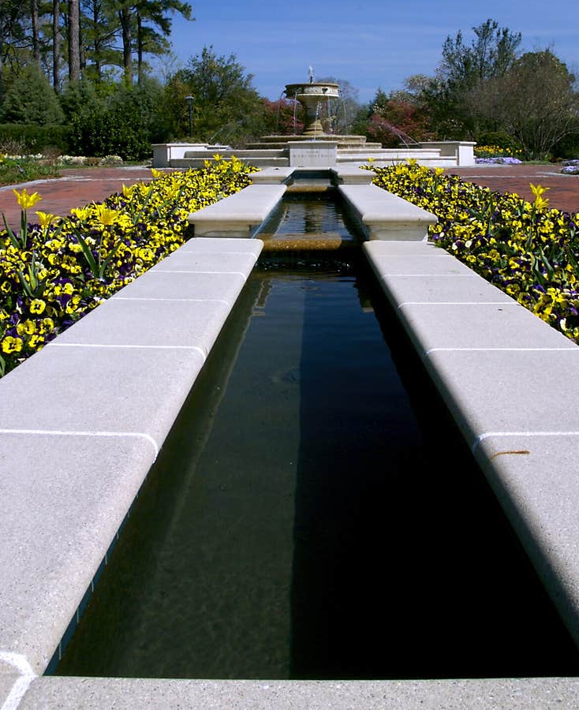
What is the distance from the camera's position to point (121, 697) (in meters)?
1.36

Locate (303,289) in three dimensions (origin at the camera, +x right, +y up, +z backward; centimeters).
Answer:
(10, 49, -589)

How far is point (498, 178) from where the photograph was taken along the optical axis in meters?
16.8

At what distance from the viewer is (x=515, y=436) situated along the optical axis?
91.0 inches

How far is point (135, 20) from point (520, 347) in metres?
43.7

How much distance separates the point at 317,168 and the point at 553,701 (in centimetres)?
1638

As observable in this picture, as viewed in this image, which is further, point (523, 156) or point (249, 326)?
point (523, 156)

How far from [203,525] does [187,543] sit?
0.12 metres

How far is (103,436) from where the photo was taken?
2.34 metres

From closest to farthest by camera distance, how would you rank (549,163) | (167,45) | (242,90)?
(549,163) < (242,90) < (167,45)

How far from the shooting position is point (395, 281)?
15.3 ft

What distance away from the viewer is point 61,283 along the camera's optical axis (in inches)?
170

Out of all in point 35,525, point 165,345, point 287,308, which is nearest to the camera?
point 35,525

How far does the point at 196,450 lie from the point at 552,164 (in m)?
24.6

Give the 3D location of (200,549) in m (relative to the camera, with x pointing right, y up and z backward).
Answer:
(-0.27, -0.58, -2.35)

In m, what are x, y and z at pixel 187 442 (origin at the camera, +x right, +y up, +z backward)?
(-0.40, -0.34, -3.06)

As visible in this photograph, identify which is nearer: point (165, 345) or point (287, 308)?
point (165, 345)

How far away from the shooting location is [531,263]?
4.86 meters

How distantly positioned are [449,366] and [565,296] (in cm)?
138

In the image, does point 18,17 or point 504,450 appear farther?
point 18,17

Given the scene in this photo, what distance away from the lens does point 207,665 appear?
74.4 inches

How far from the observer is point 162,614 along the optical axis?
81.2 inches

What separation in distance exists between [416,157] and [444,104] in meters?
13.3
